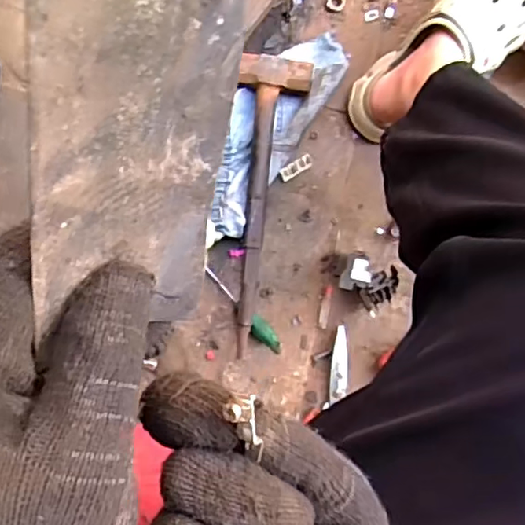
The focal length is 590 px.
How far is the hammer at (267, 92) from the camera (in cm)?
69.8
